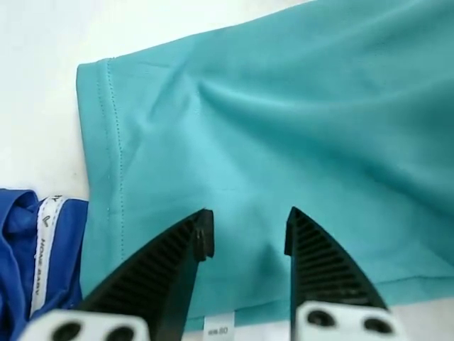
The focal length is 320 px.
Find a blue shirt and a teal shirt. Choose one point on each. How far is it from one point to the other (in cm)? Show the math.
Blue shirt: at (35, 256), depth: about 16.8 cm
Teal shirt: at (284, 114), depth: about 16.6 cm
Gap in the image plane: about 14.9 cm
Depth gap = 16.8 - 16.6 = 0.2 cm
Total distance = sqrt(gap in the image plane^2 + depth gap^2) = sqrt(14.9^2 + 0.2^2) = 14.9 cm
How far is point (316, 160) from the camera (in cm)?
15.9
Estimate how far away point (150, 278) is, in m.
0.09
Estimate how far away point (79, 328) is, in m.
0.07
